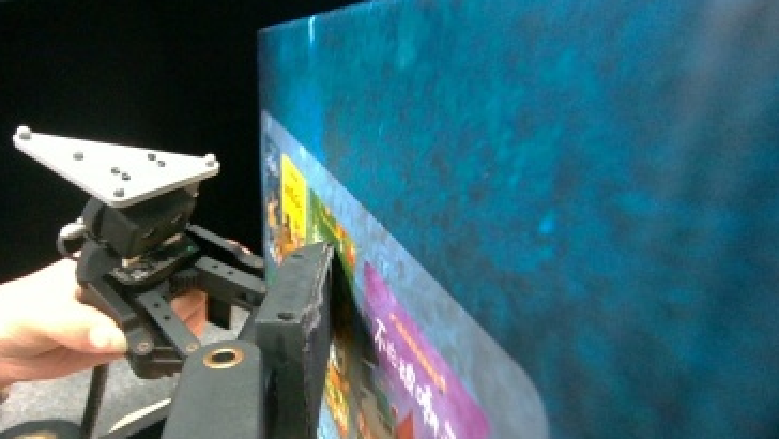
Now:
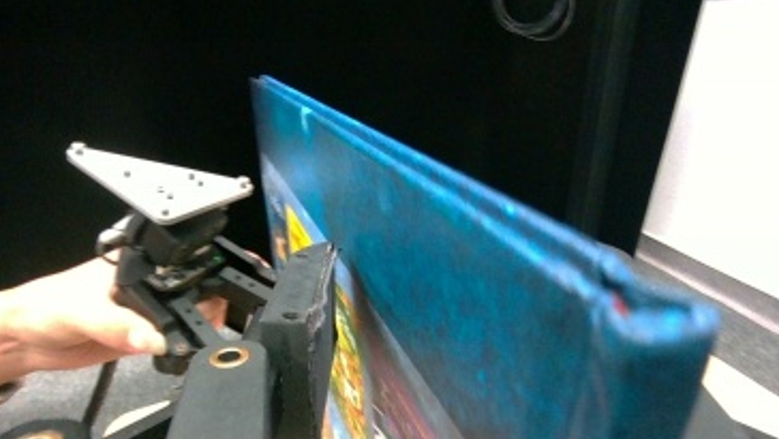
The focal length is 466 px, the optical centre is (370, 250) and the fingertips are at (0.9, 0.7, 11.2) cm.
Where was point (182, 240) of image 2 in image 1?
[144, 226]
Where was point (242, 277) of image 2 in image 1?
[220, 265]
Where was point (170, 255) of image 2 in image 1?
[132, 244]
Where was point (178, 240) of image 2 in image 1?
[139, 226]
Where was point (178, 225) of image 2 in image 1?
[136, 208]
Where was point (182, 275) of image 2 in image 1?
[151, 266]
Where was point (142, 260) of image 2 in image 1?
[106, 253]
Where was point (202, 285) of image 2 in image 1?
[174, 277]
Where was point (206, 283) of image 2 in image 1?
[179, 275]
